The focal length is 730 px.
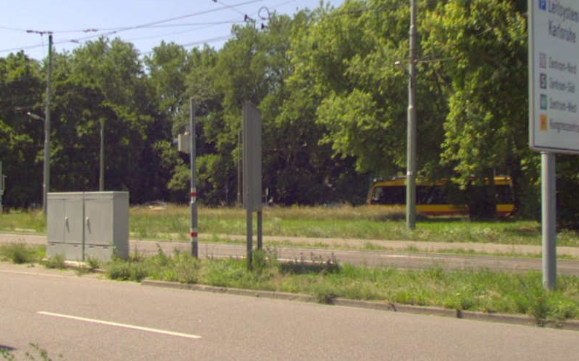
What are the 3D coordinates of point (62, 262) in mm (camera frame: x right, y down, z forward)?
(-5262, 1846, 16332)

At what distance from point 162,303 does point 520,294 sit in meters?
5.01

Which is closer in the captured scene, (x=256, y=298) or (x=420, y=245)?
(x=256, y=298)

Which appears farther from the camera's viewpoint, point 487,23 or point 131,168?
point 131,168

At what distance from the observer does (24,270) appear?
16.7 meters

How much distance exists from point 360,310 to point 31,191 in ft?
206

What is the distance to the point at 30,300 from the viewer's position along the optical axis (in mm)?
10949

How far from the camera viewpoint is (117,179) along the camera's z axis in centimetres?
7160

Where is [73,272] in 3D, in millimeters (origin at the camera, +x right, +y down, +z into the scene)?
(-4849, 1999, 15810)

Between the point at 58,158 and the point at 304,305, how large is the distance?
60041 mm

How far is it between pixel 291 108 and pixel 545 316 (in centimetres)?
7123

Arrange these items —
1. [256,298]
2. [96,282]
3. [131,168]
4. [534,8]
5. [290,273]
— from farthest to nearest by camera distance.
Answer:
[131,168] > [96,282] > [290,273] > [256,298] > [534,8]

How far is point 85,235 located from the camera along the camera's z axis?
1680cm

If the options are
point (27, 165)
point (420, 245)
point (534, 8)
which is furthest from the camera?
point (27, 165)

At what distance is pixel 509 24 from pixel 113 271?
16583 millimetres

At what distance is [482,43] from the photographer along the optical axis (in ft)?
81.2

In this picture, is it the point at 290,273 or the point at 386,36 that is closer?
the point at 290,273

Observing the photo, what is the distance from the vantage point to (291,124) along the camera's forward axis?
78.2 metres

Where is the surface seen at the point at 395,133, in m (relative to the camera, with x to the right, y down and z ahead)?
(5.42, -2.38, 39.43)

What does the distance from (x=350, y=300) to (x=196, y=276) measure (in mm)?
3192

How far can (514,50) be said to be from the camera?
24.9 meters

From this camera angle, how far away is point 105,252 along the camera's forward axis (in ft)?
53.5

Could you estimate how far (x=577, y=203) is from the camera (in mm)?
27852
